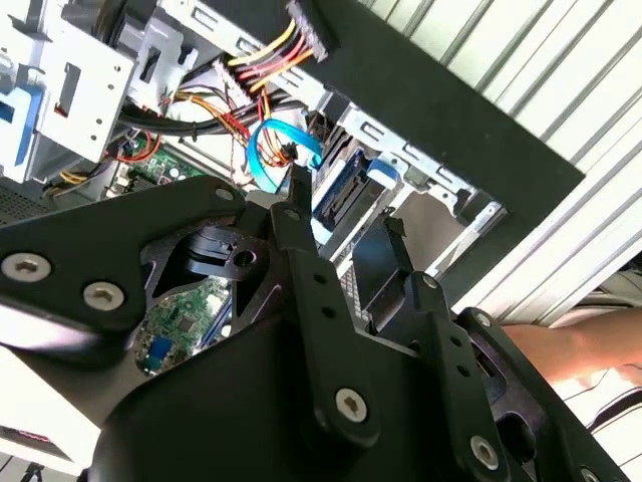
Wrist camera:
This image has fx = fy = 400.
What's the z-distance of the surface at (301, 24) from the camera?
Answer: 15.6 centimetres.
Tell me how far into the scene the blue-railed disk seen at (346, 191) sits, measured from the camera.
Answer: 23.0 centimetres.
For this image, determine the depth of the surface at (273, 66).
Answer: 17.6 centimetres.
